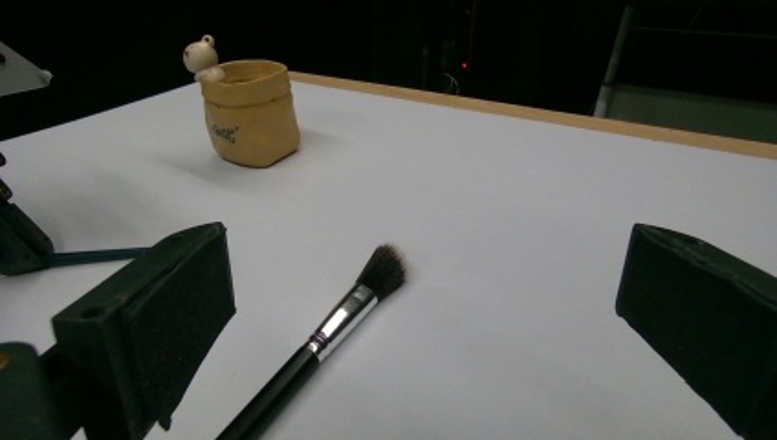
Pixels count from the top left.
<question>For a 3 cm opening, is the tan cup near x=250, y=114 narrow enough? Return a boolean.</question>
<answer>false</answer>
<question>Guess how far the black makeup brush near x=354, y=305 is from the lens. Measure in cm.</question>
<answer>20.2 cm</answer>
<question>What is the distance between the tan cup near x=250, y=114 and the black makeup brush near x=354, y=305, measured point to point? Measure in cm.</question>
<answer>20.8 cm</answer>
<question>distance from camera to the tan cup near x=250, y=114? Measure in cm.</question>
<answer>33.0 cm</answer>
